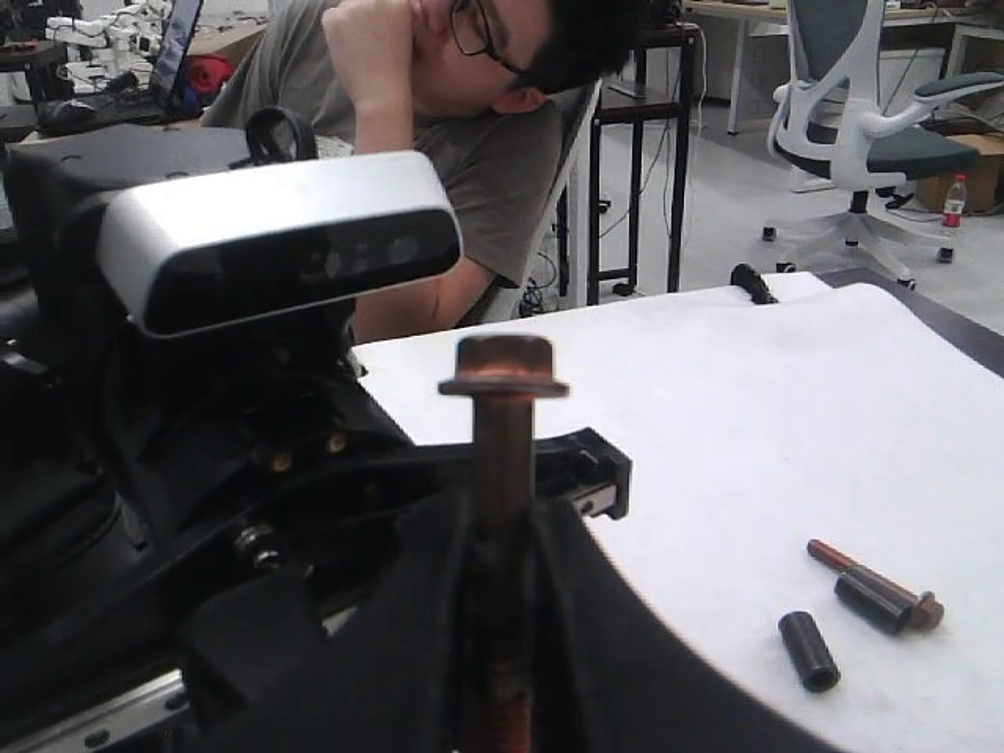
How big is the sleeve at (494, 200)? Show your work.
Physical size ≈ 15.5 cm
Edges: (476, 261), (520, 115)
Size in the image = √((520 - 476)² + (261 - 115)²) = 152 px
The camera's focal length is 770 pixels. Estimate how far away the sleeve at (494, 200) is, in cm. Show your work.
Depth = focal length · physical size / size in the image = 770 · 15.5 / 152 = 78.5 cm
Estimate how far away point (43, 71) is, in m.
2.179
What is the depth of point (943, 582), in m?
0.423
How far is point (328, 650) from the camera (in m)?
0.075
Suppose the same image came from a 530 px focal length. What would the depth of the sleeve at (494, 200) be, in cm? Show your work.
Depth = focal length · physical size / size in the image = 530 · 15.5 / 152 = 54.0 cm
